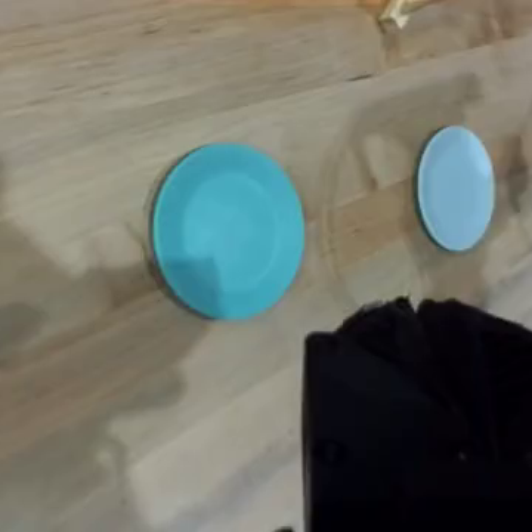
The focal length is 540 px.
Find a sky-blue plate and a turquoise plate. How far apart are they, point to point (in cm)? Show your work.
Sky-blue plate: at (455, 188), depth ≈ 50.2 cm
Turquoise plate: at (228, 229), depth ≈ 35.6 cm
Offset in the image plane ≈ 20.2 cm
Depth offset = 50.2 − 35.6 = 14.6 cm
Total distance = √(offset in the image plane² + depth offset²) = √(20.2² + 14.6²) = 24.9 cm
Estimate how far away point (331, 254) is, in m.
0.42
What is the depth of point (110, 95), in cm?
31.2
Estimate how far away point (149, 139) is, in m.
0.33
